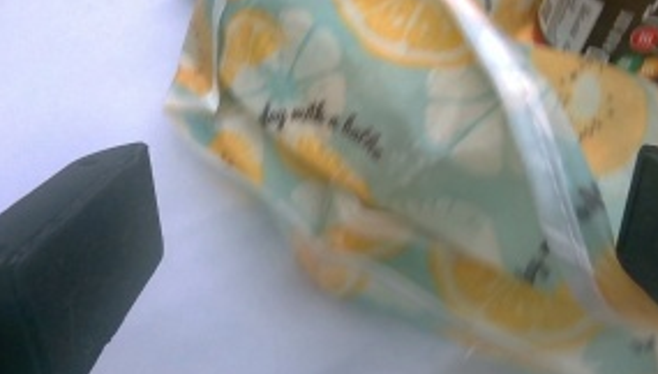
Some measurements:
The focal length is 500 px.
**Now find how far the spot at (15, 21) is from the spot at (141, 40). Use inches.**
Best guess: 2.3 inches.

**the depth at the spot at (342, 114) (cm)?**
Maybe 13.5 centimetres.

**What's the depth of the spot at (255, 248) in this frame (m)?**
That's 0.159 metres.

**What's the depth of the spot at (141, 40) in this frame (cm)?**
About 21.4 centimetres from the camera.

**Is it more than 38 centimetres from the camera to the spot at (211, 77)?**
nope

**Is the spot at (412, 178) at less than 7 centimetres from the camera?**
nope

